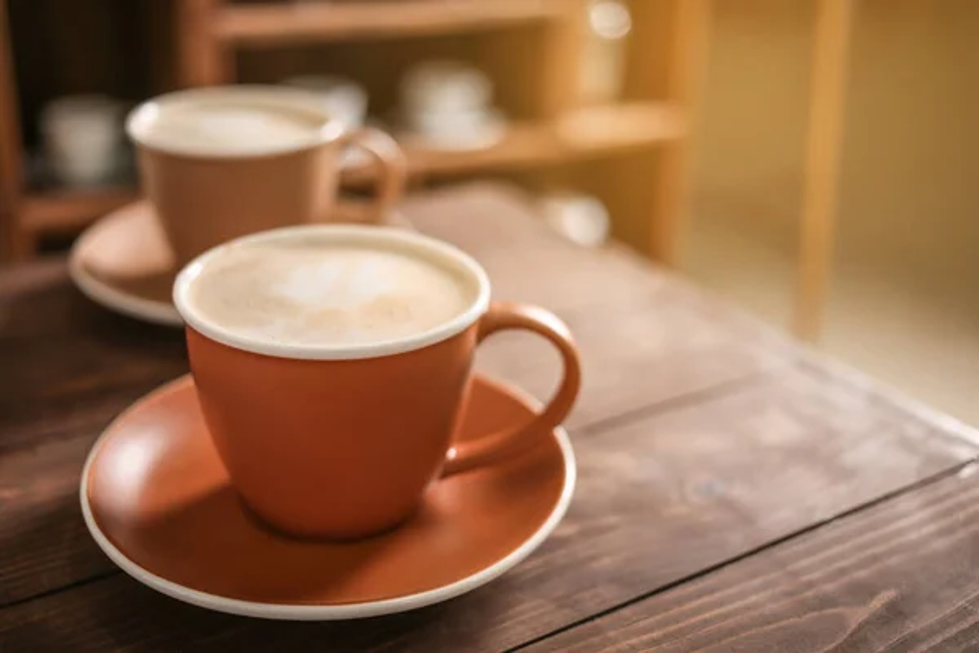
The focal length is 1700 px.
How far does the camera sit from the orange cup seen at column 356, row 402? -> The camera is separated from the orange cup seen at column 356, row 402 by 48.5cm.
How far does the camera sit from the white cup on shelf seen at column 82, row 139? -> The camera is separated from the white cup on shelf seen at column 82, row 139 by 125.6cm.
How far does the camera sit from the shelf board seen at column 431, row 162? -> The camera is separated from the shelf board seen at column 431, row 162 by 139.3cm.
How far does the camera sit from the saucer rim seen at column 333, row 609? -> The camera is separated from the saucer rim seen at column 333, row 609 by 47.3cm.
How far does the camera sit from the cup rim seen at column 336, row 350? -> The camera is separated from the cup rim seen at column 336, row 350 by 47.7cm.
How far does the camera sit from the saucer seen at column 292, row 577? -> The camera is separated from the saucer seen at column 292, row 577 by 49.3cm.
